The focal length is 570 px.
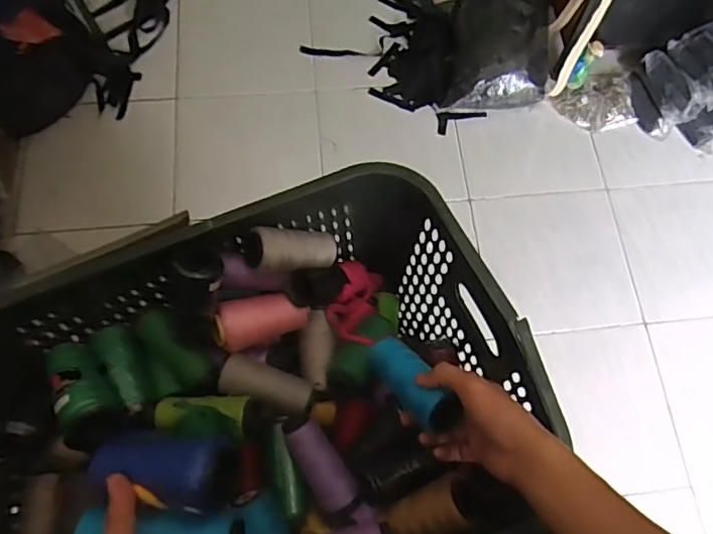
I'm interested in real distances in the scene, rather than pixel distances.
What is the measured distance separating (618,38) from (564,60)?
17.9 centimetres

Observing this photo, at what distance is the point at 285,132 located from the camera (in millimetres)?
1652

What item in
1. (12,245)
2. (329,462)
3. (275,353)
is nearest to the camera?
(329,462)

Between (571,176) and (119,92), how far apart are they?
4.206 ft

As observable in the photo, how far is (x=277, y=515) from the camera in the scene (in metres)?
0.63

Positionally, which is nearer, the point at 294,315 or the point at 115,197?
the point at 294,315

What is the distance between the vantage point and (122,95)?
1.64 metres

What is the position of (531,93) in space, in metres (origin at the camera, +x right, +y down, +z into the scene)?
(0.475, -0.470, 1.510)

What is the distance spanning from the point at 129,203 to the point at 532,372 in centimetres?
132.7

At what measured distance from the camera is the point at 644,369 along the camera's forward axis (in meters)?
1.37

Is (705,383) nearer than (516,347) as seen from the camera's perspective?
No

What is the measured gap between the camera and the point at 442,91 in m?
1.61

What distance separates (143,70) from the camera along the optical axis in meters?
1.67

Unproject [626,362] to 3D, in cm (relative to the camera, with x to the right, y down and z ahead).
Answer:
(67.5, 23.8, 137.7)

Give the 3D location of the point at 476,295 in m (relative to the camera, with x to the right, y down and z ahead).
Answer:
(0.130, 0.031, 0.607)

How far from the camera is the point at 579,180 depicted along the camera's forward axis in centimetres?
154.9

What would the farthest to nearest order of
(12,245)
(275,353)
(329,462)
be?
(12,245) > (275,353) > (329,462)

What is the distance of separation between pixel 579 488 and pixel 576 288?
3.728ft

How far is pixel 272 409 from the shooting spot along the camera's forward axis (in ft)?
2.17

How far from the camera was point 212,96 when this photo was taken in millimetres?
1661

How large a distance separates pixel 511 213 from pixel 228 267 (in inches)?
40.53

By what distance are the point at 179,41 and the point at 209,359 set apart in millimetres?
1333
